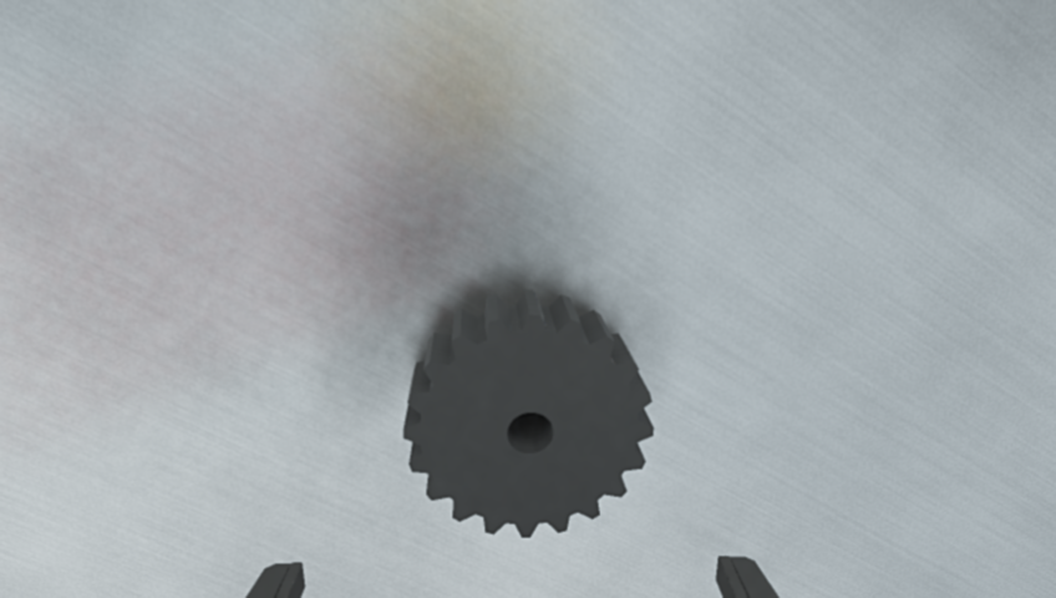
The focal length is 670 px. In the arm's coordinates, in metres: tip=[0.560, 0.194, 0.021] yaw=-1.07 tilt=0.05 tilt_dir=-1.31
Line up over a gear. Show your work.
Gear: pixel (533, 447)
Spot straight below the gripper: (506, 499)
Gap right in the picture ≈ 0.006 m
Gap up in the picture ≈ 0.011 m
Picture right, in the arm's axes = (cos(yaw), sin(yaw)) = (cos(-1.07), sin(-1.07)) = (0.480, -0.877)
Picture up, in the arm's axes = (-sin(yaw), cos(yaw)) = (0.877, 0.480)
Move = gap right · picture right + gap up · picture up = 0.006 · (0.480, -0.877) + 0.011 · (0.877, 0.480) = (0.013, 0.000) m
New position = tip + move = (0.560, 0.194) + (0.013, 0.000) = (0.573, 0.194) m
Length of the move = √(0.013² + 0.000²) = 0.013 m
Lined up before the move (within 0.02 m)? 0.013 < 0.02, so yes
